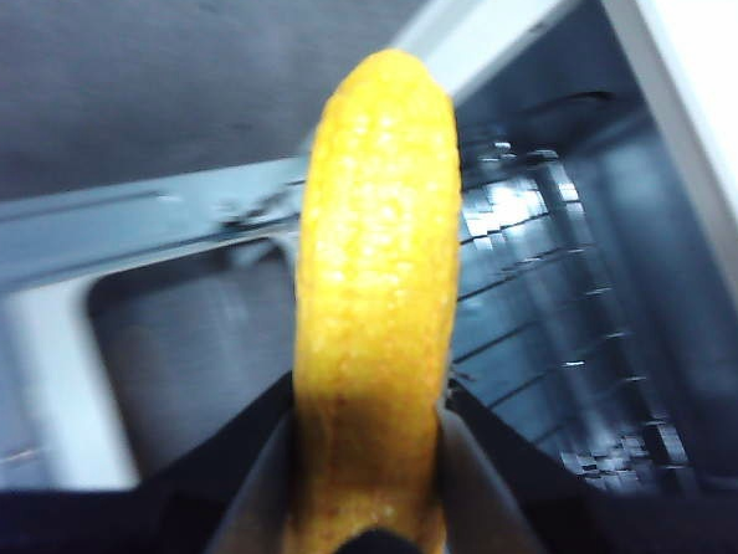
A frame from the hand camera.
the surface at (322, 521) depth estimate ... 10 cm.
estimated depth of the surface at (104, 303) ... 24 cm.
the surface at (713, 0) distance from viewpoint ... 13 cm.
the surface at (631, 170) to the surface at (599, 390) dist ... 14 cm.
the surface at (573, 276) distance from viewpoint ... 36 cm.
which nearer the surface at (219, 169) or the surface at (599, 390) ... The surface at (219, 169).
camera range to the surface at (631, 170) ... 34 cm.
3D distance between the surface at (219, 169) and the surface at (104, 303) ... 8 cm.
